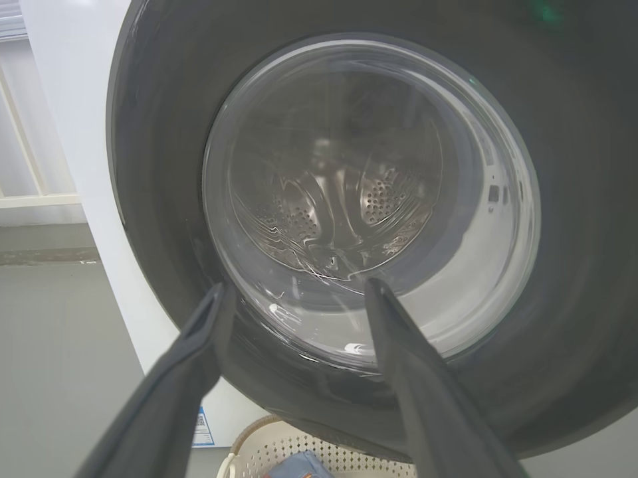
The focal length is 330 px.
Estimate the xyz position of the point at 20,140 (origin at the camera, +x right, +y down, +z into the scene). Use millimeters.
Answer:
(-1005, -332, 1028)

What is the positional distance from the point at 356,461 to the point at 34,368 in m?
0.787

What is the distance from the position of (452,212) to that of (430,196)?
0.034 m

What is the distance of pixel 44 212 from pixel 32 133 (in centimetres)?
33.1

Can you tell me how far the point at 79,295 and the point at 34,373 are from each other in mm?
324

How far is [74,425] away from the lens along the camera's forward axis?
627 millimetres

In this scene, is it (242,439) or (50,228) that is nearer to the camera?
(242,439)

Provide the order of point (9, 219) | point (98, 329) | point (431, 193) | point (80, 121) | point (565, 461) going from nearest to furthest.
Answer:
point (80, 121), point (431, 193), point (565, 461), point (98, 329), point (9, 219)

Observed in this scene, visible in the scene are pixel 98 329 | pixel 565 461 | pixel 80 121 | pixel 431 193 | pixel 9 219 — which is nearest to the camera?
pixel 80 121

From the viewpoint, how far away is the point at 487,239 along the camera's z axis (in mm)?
421

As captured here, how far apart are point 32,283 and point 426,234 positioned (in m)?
1.332

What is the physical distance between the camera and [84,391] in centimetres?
70.1

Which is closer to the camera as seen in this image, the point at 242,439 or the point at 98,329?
the point at 242,439

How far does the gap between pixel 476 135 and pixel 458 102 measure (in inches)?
1.69

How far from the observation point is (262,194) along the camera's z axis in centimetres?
41.2

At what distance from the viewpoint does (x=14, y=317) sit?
3.053ft

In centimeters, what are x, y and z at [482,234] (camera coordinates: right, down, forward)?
(20.5, -0.5, 41.9)

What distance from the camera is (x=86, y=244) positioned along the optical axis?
116.0 cm

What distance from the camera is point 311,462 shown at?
1.650ft

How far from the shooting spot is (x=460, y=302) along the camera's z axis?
45.6 cm

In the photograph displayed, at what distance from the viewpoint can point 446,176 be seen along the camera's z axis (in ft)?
1.312

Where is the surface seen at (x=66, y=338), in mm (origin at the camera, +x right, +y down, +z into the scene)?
(-678, 270, 846)

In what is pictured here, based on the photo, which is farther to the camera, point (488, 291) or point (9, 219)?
point (9, 219)
